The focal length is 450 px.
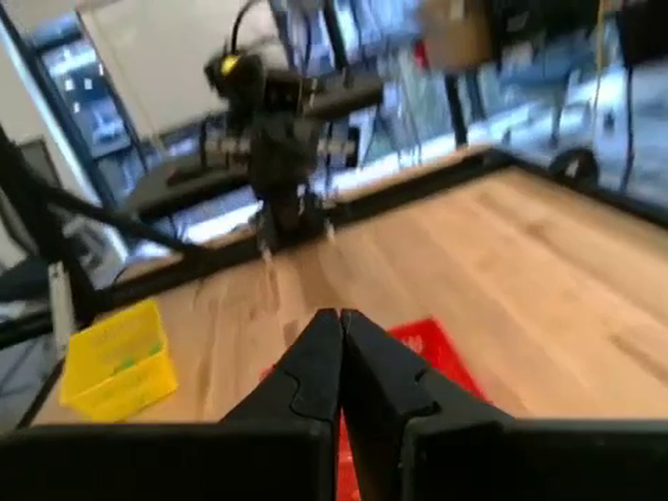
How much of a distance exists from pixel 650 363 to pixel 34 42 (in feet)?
12.69

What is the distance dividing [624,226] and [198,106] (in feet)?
9.74

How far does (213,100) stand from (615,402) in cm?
310.7

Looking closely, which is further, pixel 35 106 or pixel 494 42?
pixel 35 106

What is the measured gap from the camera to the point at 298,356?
7.8 centimetres

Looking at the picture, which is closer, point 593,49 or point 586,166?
point 586,166

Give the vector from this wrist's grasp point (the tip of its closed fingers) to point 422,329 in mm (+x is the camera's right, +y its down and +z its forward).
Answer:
(68, 45, 259)

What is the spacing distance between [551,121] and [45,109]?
144.39 inches

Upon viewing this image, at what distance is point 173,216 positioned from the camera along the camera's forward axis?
111.5 cm

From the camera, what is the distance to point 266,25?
297.9 cm

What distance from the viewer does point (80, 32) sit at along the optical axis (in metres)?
3.00

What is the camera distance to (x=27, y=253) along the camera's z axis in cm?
243.1

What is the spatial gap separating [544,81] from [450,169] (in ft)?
9.10

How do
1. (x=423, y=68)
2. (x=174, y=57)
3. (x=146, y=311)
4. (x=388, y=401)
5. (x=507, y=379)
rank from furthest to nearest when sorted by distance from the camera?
(x=174, y=57) > (x=423, y=68) > (x=146, y=311) > (x=507, y=379) > (x=388, y=401)

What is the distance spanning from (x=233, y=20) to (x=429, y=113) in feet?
5.18

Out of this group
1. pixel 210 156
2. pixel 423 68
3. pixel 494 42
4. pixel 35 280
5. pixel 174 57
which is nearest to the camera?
pixel 210 156

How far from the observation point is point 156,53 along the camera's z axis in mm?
2841

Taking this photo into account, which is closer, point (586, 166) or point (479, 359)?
point (479, 359)

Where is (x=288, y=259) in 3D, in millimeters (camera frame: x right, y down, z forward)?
(-71, 14, 693)

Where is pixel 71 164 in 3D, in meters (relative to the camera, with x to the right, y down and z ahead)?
(-1.936, -0.632, 3.167)

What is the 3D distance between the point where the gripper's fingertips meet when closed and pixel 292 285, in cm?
50.5

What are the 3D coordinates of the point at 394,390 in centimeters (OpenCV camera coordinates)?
(0.9, 2.1, 6.7)

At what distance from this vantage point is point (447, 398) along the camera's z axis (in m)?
0.06

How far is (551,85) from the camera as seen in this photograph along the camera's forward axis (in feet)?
10.22

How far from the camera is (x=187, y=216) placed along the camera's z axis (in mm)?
1127

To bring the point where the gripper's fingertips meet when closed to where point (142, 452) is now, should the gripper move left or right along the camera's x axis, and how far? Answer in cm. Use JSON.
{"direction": "left", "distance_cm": 1.7}

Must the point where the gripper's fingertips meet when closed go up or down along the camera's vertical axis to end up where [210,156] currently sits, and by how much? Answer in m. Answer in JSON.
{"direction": "up", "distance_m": 0.121}
